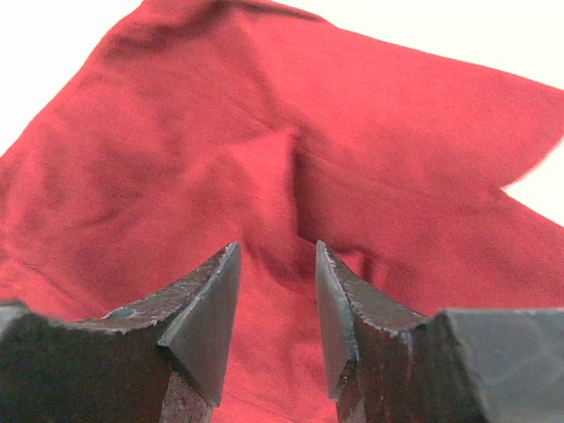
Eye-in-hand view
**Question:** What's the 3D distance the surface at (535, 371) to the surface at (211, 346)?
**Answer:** 86 millimetres.

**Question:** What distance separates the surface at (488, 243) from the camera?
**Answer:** 191 millimetres.

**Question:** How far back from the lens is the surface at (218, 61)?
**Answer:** 194 millimetres.

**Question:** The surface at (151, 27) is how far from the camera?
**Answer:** 178 millimetres.

